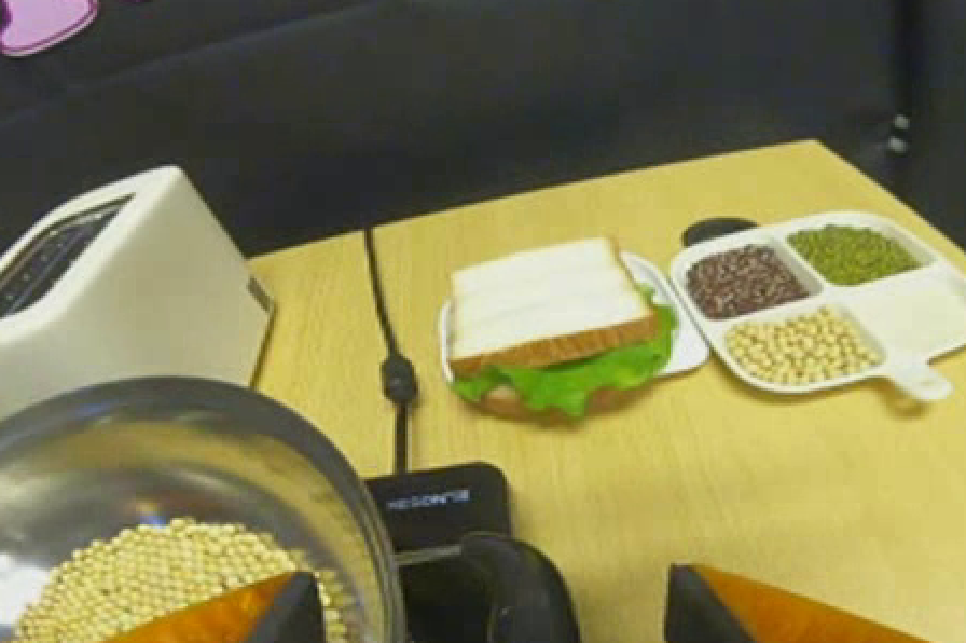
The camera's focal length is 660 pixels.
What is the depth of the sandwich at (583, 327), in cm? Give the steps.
Real size ≈ 10.6 cm
Edge pixels: (449, 356), (670, 309)
Apparent size = √((670 - 449)² + (356 - 309)²) = 226 px
Distance = focal length × real size / apparent size = 660 × 10.6 / 226 = 31.0 cm
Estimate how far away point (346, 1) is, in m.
0.529
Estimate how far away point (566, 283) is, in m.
0.323
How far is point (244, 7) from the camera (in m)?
0.518
